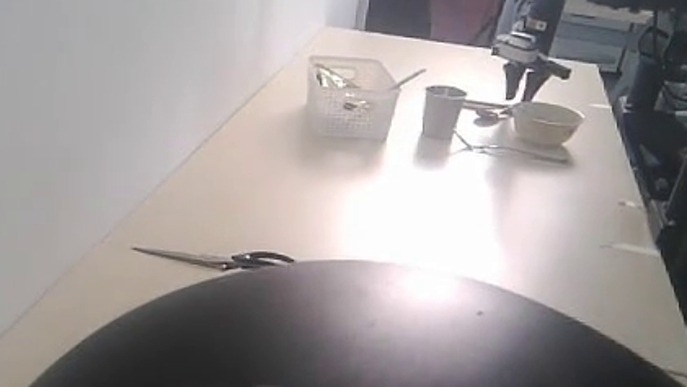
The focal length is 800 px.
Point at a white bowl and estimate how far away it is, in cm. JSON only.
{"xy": [540, 123], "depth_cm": 123.3}
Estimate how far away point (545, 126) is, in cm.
123.2
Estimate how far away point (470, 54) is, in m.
1.686
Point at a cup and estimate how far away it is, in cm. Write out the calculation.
Pixel: (446, 98)
Endpoints: (441, 140), (447, 86)
Size in pixels = √((447 − 441)² + (140 − 86)²) = 54 px
Real size ≈ 8.2 cm
Distance from the camera = focal length × real size ÷ size in pixels = 800 × 8.2 ÷ 54 = 121.5 cm
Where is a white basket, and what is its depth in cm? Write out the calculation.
Pixel: (348, 113)
Endpoints: (308, 95), (396, 101)
Size in pixels = √((396 − 308)² + (101 − 95)²) = 88 px
Real size ≈ 13.5 cm
Distance from the camera = focal length × real size ÷ size in pixels = 800 × 13.5 ÷ 88 = 122.7 cm
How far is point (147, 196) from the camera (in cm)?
101.8
